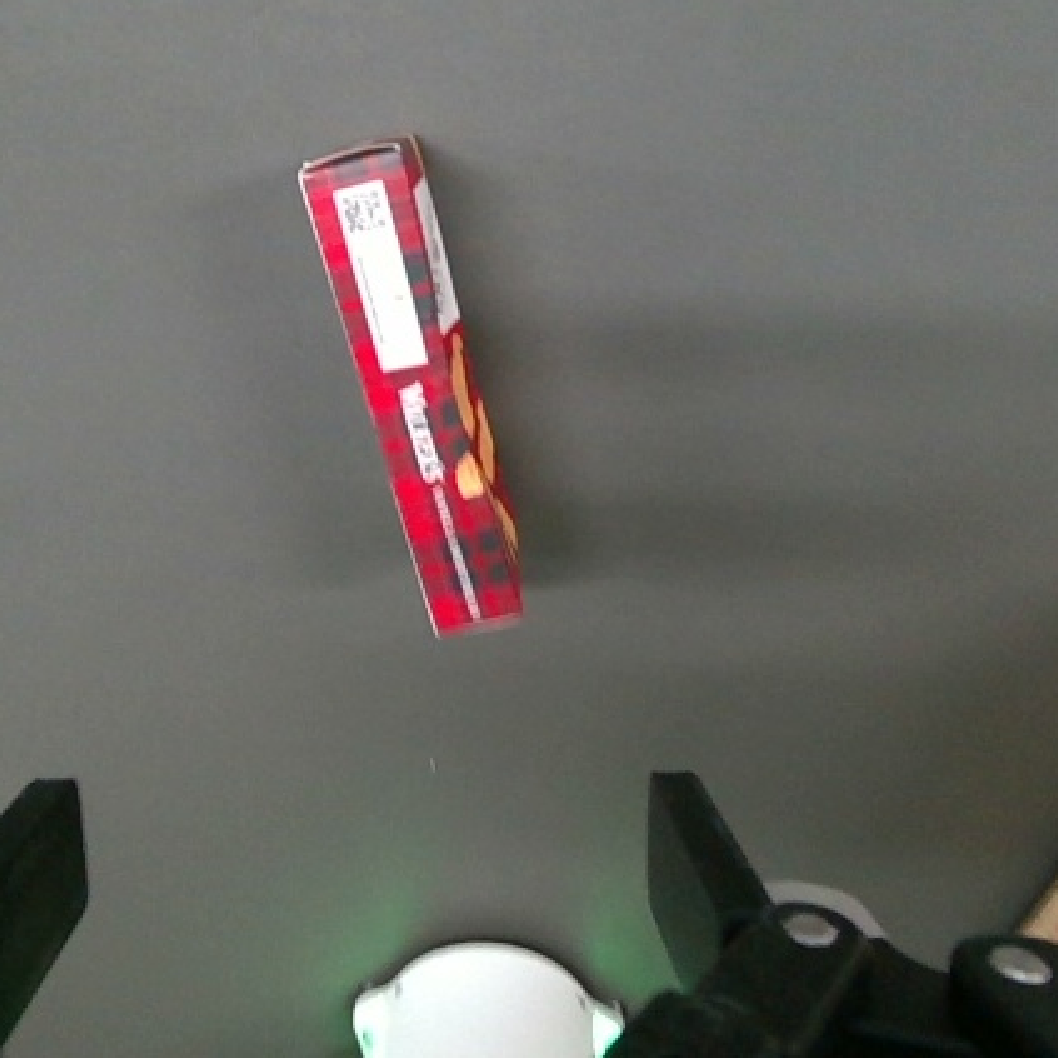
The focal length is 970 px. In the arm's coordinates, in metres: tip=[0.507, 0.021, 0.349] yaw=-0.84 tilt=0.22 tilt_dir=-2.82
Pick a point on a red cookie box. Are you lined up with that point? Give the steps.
Red cookie box: pixel (416, 383)
Going straight down, the gripper lands at: (450, 373)
Offset right in the image ≈ -0.014 m
Offset up in the image ≈ -0.004 m
Image right, in the arm's axes = (cos(yaw), sin(yaw)) = (cos(-0.84), sin(-0.84)) = (0.667, -0.745)
Image up, in the arm's axes = (-sin(yaw), cos(yaw)) = (0.745, 0.667)
Move = offset right × image right + offset up × image up = -0.014 × (0.667, -0.745) + (-0.004) × (0.745, 0.667) = (-0.012, 0.008) m
Goal = tip + move = (0.507, 0.021) + (-0.012, 0.008) = (0.495, 0.029) m
Distance to move = √((-0.012)² + 0.008²) = 0.014 m
Lined up (within 0.02 m)? 0.014 < 0.02, so yes
